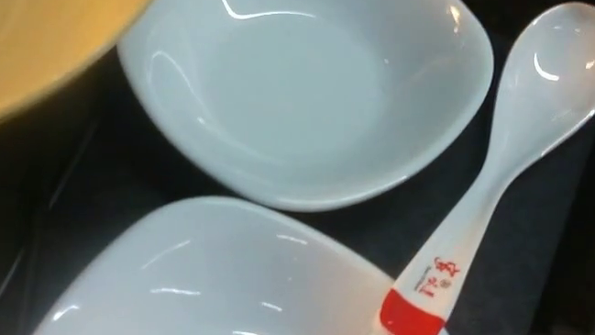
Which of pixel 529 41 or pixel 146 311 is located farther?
pixel 529 41

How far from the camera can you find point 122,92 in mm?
335

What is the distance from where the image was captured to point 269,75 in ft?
1.119

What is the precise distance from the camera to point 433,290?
0.880ft

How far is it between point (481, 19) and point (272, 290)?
16.6 centimetres

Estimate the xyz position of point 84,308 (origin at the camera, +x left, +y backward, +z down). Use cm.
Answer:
(6.7, -25.9, 4.4)

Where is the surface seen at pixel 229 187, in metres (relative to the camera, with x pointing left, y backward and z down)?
(0.024, -0.292, 0.007)

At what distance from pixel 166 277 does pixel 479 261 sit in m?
0.117

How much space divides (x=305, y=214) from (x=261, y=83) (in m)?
0.060

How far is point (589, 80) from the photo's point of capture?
0.337m

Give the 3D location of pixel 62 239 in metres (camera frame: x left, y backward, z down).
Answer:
(0.086, -0.302, 0.026)

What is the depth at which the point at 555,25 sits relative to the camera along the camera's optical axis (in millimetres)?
346

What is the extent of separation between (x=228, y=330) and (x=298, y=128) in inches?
3.56

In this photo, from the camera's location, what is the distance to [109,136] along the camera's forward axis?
1.064ft

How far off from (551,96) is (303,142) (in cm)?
10.1

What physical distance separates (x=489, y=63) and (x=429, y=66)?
0.025 metres

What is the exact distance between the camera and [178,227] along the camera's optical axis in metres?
0.275

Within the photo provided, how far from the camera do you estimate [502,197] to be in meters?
0.327

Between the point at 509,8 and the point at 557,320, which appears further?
the point at 509,8

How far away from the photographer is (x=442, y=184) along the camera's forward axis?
0.327 meters

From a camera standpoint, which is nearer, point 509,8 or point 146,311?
point 146,311
